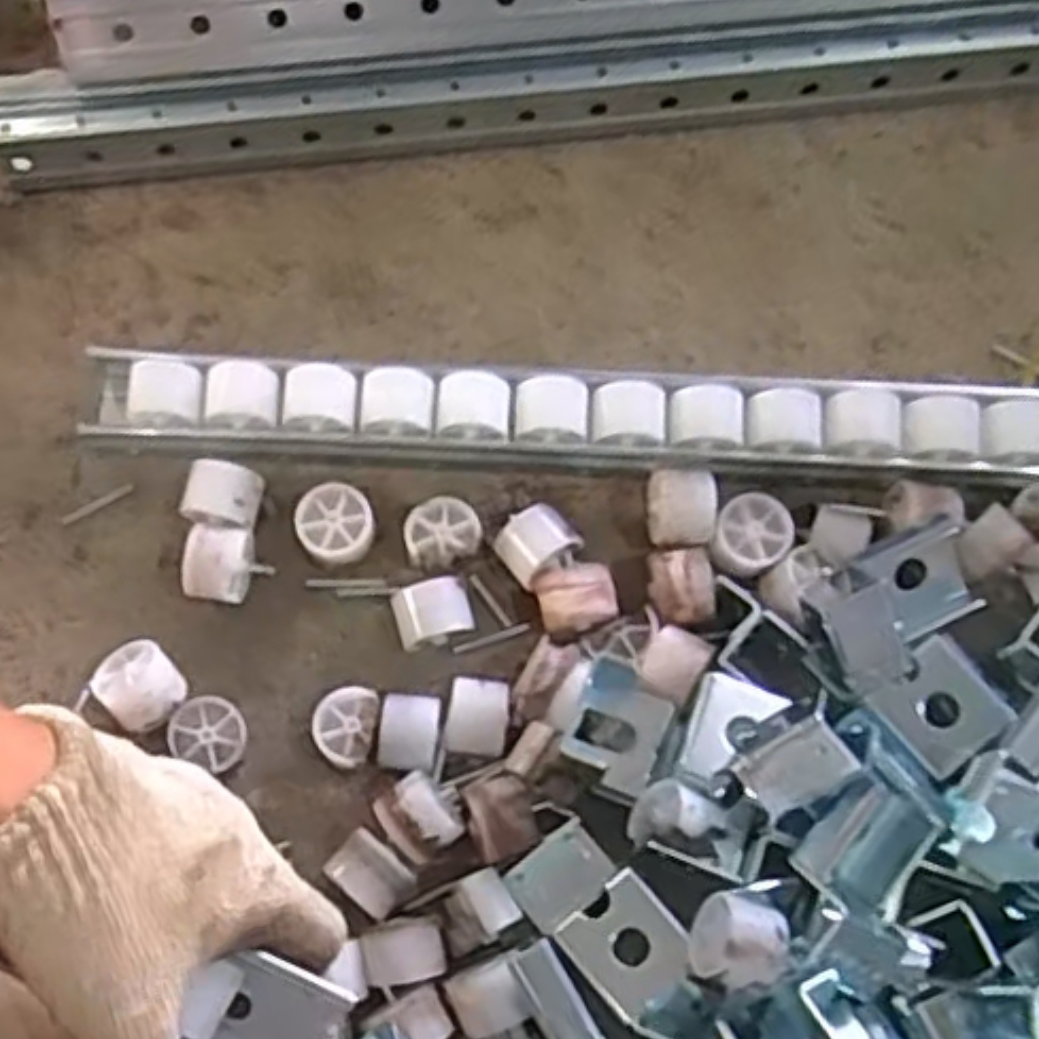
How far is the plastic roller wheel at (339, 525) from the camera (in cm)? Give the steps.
Opposite edges: (334, 481), (334, 569)
Real size ≈ 4.1 cm
Size in pixels = 569 - 481 = 88 px
Focal length ≈ 1210 px
Distance = focal length * real size / size in pixels = 1210 * 4.1 / 88 = 56.4 cm
